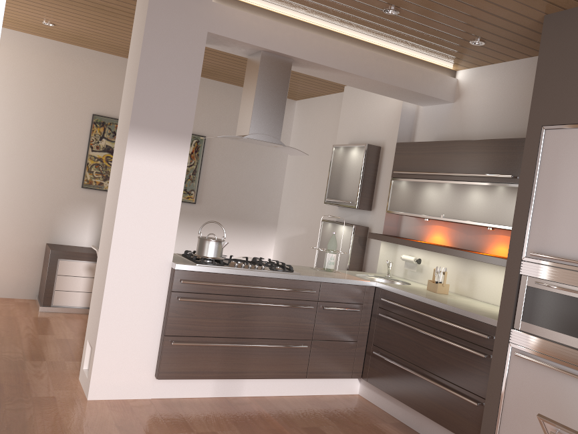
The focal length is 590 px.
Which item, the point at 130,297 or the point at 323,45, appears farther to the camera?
the point at 323,45

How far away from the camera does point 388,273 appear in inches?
200

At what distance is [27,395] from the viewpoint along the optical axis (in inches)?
145

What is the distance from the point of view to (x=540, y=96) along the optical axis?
332 cm

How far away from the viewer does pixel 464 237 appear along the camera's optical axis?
4.56 metres

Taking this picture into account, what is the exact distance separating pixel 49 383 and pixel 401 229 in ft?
10.0

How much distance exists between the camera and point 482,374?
11.5 feet

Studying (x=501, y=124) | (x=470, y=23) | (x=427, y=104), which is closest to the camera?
(x=470, y=23)

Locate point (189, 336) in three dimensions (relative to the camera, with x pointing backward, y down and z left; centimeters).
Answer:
(-393, 78, 65)

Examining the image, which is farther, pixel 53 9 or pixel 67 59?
pixel 67 59

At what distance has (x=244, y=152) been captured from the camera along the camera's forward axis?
7215 mm

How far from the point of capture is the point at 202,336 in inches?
156

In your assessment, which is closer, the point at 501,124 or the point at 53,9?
the point at 501,124

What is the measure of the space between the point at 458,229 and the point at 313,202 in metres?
2.39

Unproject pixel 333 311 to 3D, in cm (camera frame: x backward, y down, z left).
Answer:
(-441, 70, -33)

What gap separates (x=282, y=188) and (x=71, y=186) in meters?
2.49

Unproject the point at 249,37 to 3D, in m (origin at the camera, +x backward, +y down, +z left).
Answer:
(-4.01, -1.22, 0.27)

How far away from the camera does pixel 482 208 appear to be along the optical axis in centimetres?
401

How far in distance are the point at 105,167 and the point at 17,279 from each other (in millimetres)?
1465

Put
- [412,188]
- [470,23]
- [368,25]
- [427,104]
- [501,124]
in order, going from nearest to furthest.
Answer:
[470,23]
[368,25]
[501,124]
[412,188]
[427,104]

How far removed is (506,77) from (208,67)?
3.21 meters

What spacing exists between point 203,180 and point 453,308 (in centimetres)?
396

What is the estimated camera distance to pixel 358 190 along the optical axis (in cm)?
538
